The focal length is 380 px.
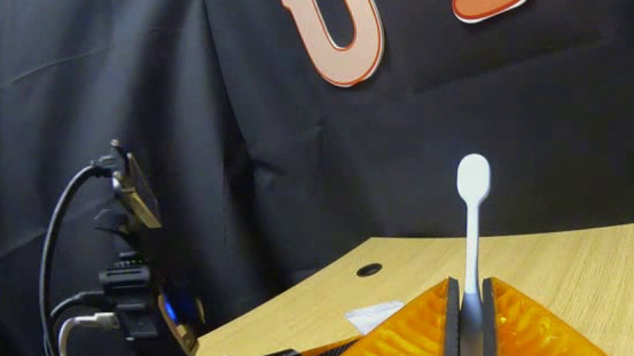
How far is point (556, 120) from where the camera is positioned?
39.1cm

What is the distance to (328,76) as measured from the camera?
73.5 centimetres

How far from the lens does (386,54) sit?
572 mm

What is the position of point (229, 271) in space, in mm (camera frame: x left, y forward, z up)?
(258, 966, -288)

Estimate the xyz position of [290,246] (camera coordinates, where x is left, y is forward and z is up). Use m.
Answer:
(0.088, 1.064, -0.225)

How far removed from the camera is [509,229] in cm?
54.9

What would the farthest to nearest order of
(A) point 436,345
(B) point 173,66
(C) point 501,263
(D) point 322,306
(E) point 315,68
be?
(B) point 173,66 → (E) point 315,68 → (D) point 322,306 → (C) point 501,263 → (A) point 436,345

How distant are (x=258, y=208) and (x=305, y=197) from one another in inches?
7.02

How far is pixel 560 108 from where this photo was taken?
37.8 cm

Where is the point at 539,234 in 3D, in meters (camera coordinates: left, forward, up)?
(-0.344, 0.503, -0.115)

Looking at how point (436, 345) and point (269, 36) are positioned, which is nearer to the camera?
point (436, 345)

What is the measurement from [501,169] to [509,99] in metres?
0.133

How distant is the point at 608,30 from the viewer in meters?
0.276

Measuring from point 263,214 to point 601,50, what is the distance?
954 mm

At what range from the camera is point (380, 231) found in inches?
32.78

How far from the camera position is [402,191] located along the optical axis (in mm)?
704

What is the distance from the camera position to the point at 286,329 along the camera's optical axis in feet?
1.806

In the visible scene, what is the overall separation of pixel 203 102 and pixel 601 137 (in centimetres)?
95.7

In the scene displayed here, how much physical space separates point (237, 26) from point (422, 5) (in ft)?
2.050

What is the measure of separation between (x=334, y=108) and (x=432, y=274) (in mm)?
426

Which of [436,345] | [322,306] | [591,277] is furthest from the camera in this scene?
[322,306]

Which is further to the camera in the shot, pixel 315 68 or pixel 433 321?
pixel 315 68

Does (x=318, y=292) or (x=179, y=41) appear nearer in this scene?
(x=318, y=292)
